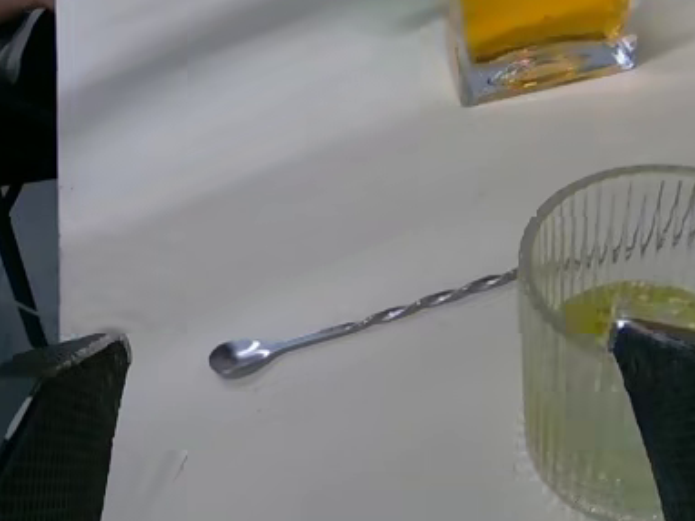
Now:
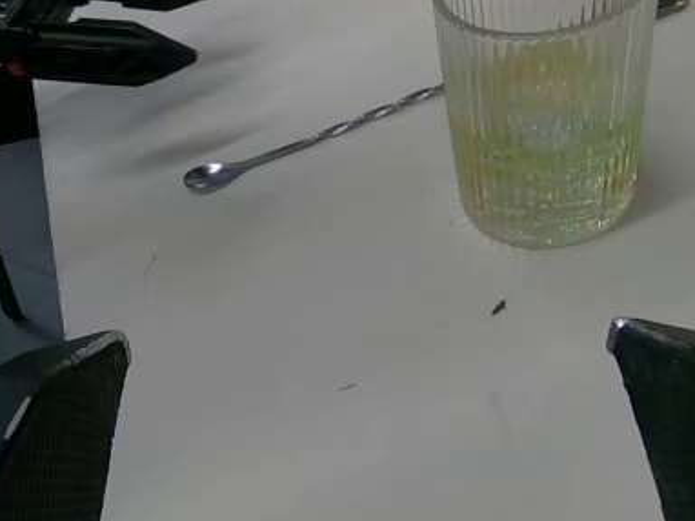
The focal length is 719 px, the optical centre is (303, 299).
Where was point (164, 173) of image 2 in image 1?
[191, 341]
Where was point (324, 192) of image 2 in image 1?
[369, 399]
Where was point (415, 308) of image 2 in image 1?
out of view
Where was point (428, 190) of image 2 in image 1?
[489, 416]
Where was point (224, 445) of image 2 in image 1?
out of view
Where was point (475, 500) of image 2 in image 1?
out of view
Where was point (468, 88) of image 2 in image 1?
[555, 370]
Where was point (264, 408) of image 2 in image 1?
out of view
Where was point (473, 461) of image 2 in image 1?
out of view
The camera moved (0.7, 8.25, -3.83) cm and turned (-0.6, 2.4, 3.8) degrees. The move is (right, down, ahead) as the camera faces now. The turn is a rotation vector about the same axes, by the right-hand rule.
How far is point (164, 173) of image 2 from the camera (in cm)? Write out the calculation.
Match in image 1: (191, 341)
Lens distortion: small
With the camera's turn undone = (191, 341) rotated by (0.6, -2.4, -3.8) degrees = (163, 342)
Shift in y = 342 - 173 = 169 px
Pixels from centre = 342 - 299 = 43 px
Depth = (focal length * move down - pixels from centre * move ahead) / shift = (719 * 8.25 - 43 * (-3.83)) / 169 = (5931.75 - (-164.69)) / 169 = 6096.44 / 169 = 36.1 cm
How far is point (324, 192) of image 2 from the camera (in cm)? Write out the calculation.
Match in image 1: (369, 399)
Lens distortion: small
With the camera's turn undone = (369, 399) rotated by (0.6, -2.4, -3.8) degrees = (345, 387)
Shift in y = 387 - 192 = 195 px
Pixels from centre = 387 - 299 = 88 px
Depth = (focal length * move down - pixels from centre * move ahead) / shift = (719 * 8.25 - 88 * (-3.83)) / 195 = (5931.75 - (-337.04)) / 195 = 6268.79 / 195 = 32.1 cm
